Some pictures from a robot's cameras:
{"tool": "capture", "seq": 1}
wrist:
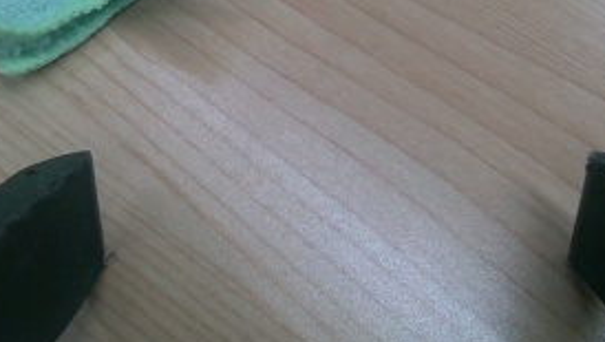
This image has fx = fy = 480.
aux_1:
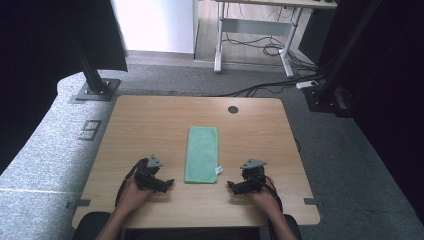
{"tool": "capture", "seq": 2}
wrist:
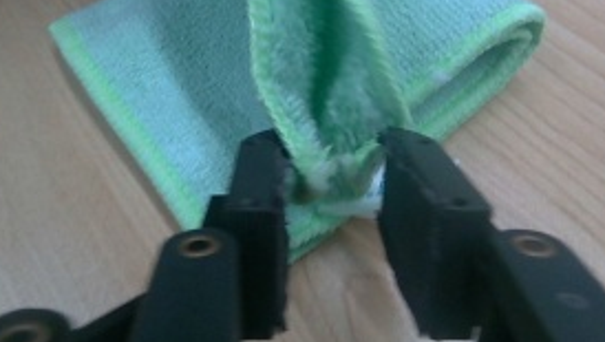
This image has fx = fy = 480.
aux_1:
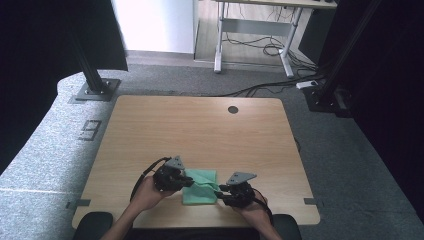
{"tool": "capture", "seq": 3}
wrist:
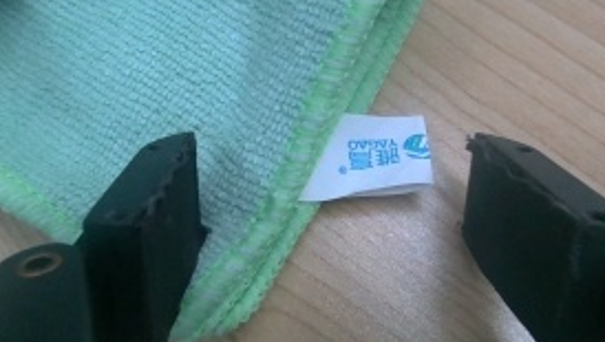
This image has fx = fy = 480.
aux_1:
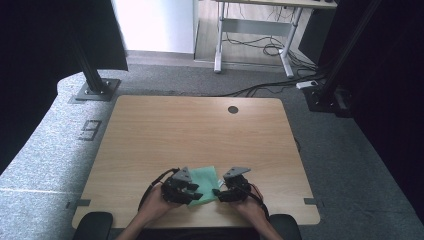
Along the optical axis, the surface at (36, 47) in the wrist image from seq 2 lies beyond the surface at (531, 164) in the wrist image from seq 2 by 37 mm.
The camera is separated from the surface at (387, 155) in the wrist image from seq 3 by 105 mm.
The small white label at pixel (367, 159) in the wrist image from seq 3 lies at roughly 103 mm from the camera.
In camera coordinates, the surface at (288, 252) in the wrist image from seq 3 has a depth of 108 mm.
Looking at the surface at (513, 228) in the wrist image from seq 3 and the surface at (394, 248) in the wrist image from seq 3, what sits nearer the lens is the surface at (513, 228) in the wrist image from seq 3.
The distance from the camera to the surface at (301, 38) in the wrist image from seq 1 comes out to 118 mm.
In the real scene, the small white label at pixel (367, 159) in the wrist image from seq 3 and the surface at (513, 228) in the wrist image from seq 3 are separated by 34 mm, point to point.
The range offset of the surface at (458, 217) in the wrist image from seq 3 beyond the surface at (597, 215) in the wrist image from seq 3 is 45 mm.
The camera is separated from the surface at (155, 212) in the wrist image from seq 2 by 143 mm.
